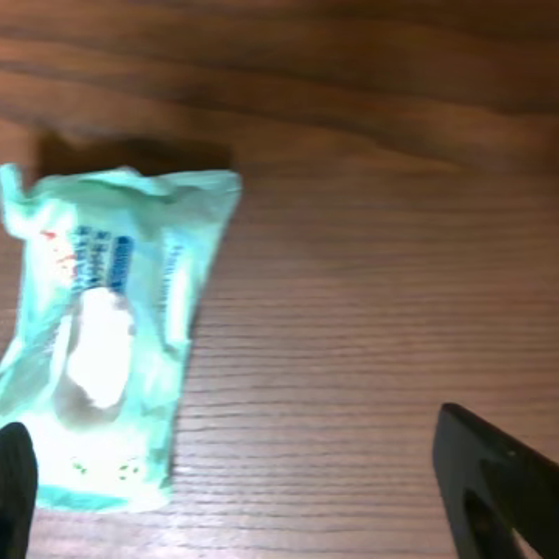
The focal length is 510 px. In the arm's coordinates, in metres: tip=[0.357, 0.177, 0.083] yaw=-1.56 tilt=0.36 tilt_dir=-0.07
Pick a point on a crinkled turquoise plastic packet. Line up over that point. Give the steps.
Crinkled turquoise plastic packet: pixel (118, 227)
Spot straight below the gripper: (214, 353)
Offset right in the image ~ -0.029 m
Offset up in the image ~ 0.045 m
Image right, in the arm's axes = (cos(yaw), sin(yaw)) = (cos(-1.56), sin(-1.56)) = (0.011, -1.000)
Image up, in the arm's axes = (-sin(yaw), cos(yaw)) = (1.000, 0.011)
Move = offset right * image right + offset up * image up = -0.029 * (0.011, -1.000) + 0.045 * (1.000, 0.011) = (0.045, 0.029) m
New position = tip + move = (0.357, 0.177) + (0.045, 0.029) = (0.402, 0.206) m
Length of the move = sqrt(0.045**2 + 0.029**2) = 0.054 m
Lined up before moving (within 0.02 m)? 0.054 >= 0.02, so no
